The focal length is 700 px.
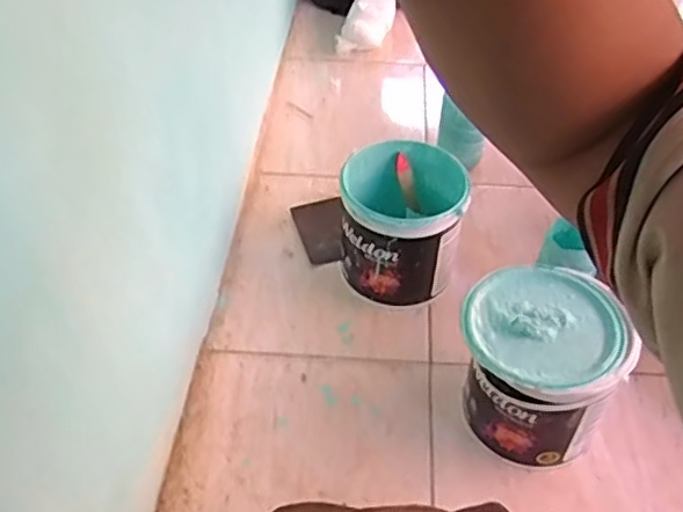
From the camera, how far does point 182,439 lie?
0.848 m

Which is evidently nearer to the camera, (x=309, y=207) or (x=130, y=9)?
(x=130, y=9)

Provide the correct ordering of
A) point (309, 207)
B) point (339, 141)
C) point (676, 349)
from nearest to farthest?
1. point (676, 349)
2. point (309, 207)
3. point (339, 141)

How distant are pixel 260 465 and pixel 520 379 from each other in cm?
33.4

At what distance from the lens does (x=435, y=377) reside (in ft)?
2.970

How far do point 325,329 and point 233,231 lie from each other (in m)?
0.244

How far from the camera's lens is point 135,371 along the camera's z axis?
684mm

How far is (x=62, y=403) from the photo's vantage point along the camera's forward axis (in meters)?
0.535

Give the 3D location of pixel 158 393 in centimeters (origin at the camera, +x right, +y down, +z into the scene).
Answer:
(-20.2, 15.2, 77.3)

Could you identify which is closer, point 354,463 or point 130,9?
point 130,9

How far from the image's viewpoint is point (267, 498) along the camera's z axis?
0.801 m

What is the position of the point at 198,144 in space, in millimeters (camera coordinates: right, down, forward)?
(-170, -134, 848)

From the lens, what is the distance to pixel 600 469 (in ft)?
2.714

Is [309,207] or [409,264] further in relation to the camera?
[309,207]

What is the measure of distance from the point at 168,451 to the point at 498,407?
0.389m

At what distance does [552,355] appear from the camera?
719 millimetres

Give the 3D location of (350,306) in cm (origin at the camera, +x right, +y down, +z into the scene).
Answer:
(1.3, 7.1, 98.0)

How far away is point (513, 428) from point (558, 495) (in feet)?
0.346

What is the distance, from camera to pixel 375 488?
0.803m

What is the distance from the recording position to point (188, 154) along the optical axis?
81.6 centimetres

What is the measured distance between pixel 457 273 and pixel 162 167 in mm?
457

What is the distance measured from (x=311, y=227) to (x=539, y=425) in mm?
474

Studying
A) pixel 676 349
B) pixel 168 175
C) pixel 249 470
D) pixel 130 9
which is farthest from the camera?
pixel 249 470
